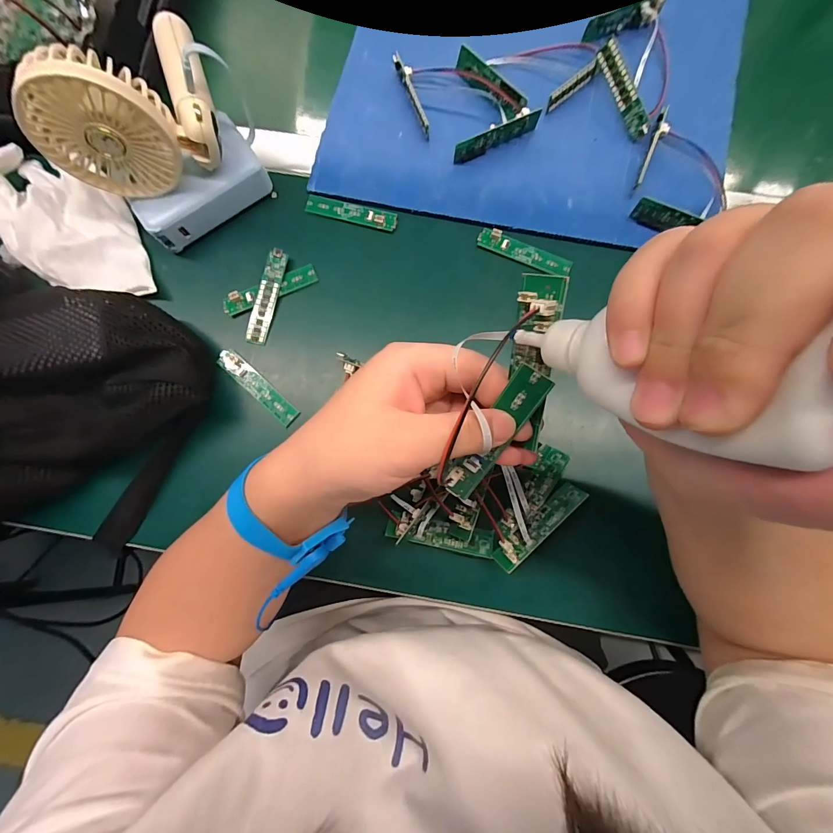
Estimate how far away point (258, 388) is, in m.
0.314
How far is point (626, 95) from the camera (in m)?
0.325
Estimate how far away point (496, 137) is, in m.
0.329
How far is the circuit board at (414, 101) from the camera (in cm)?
34.1
